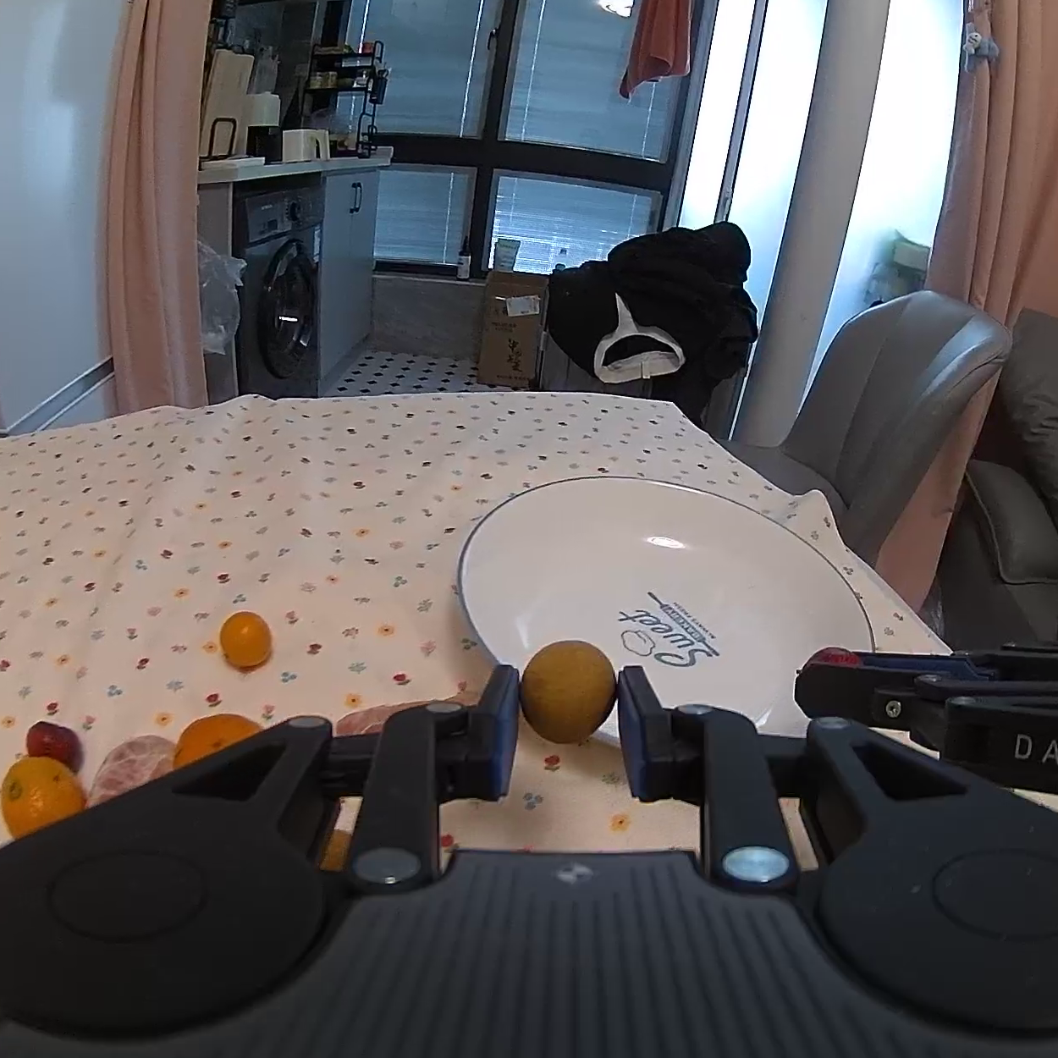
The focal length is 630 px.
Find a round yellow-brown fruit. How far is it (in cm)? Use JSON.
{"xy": [570, 678], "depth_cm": 14.3}
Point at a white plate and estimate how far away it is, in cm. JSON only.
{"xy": [679, 582], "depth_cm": 35.6}
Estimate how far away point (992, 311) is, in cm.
96.5
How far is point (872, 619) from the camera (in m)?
0.362
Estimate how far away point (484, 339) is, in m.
2.450
